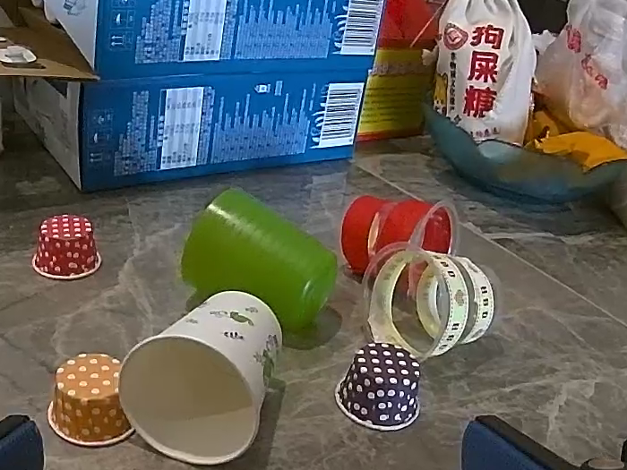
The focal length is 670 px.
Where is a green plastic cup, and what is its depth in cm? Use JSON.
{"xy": [258, 258], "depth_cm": 41.3}
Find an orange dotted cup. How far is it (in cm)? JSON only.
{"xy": [88, 398], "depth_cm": 32.2}
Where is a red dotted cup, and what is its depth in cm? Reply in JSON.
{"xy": [65, 246], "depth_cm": 45.4}
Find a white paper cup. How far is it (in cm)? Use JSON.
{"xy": [202, 374], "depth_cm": 30.8}
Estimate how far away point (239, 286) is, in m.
0.419
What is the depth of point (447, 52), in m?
0.648
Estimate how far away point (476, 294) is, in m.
0.404
